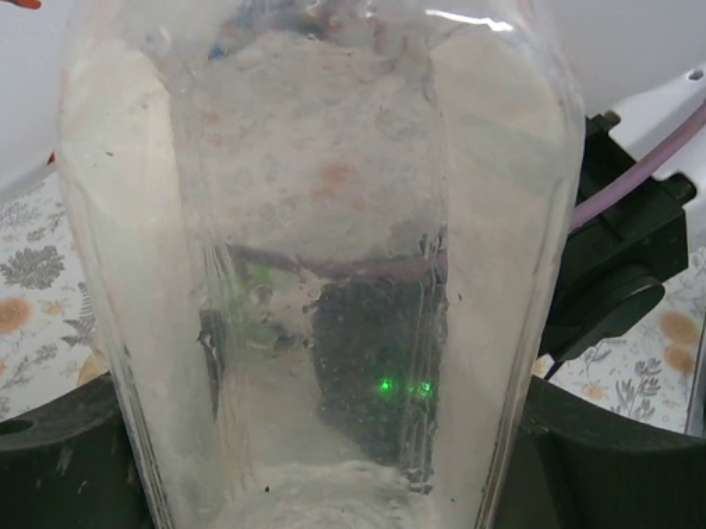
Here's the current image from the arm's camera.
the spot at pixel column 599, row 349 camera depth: 21.4 in.
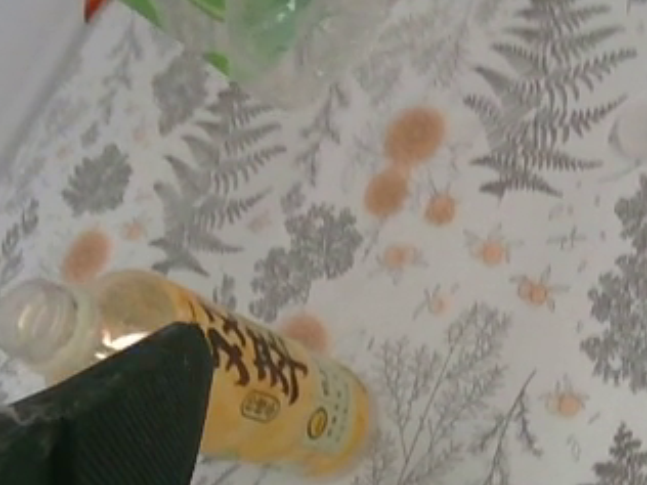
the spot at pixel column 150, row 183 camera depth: 23.1 in.
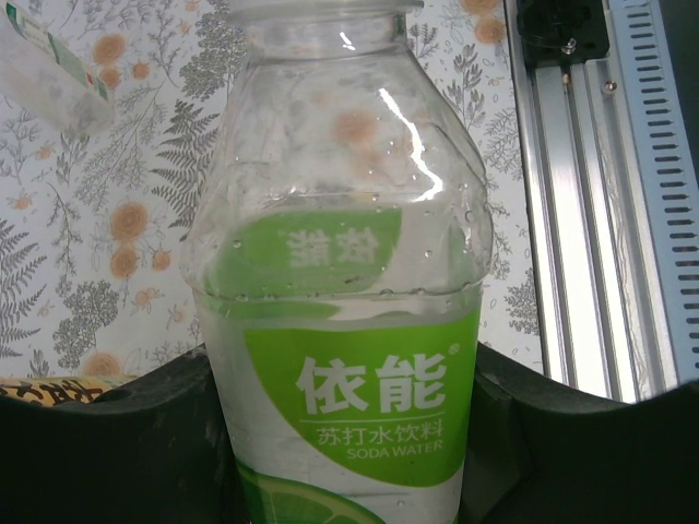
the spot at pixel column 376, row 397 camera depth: 2.9 in.
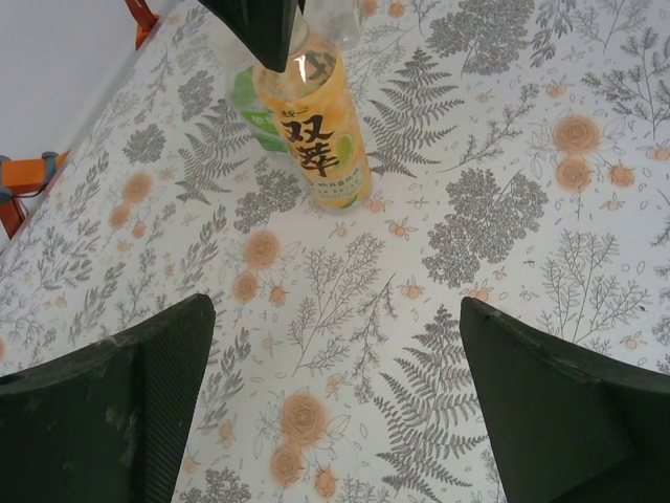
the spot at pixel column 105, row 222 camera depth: 19.7 in.
